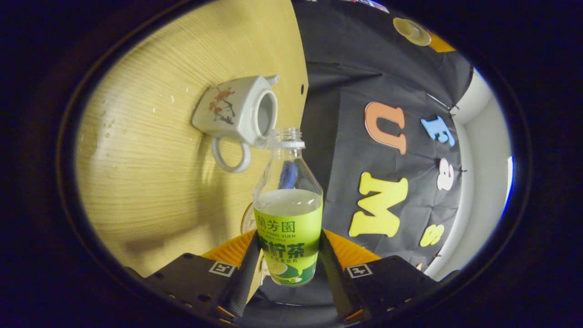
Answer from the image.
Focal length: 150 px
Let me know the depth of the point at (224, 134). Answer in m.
0.111 meters

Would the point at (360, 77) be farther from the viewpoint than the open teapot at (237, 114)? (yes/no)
Yes

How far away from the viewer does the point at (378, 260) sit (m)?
0.063 meters

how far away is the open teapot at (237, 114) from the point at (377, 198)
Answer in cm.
73.7 centimeters

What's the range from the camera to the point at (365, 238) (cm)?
59.5 centimeters

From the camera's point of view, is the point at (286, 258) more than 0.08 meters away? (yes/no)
Yes

